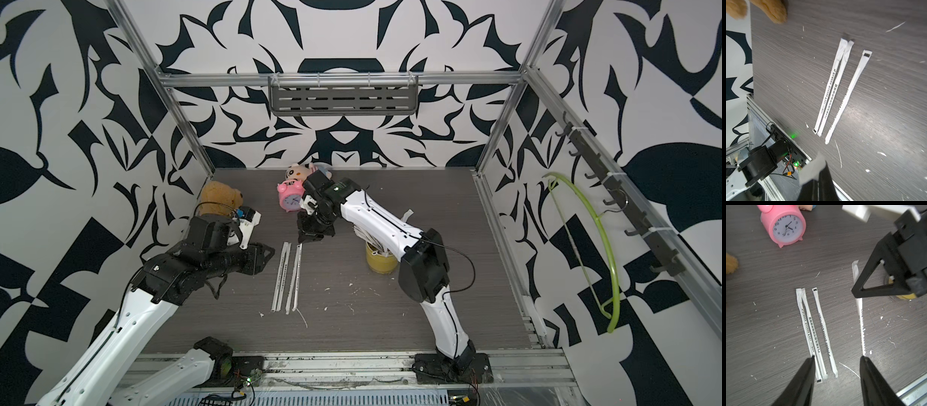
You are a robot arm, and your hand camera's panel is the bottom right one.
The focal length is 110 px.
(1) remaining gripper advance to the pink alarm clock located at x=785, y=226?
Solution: 28.9 centimeters
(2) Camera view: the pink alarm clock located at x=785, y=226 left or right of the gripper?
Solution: Left
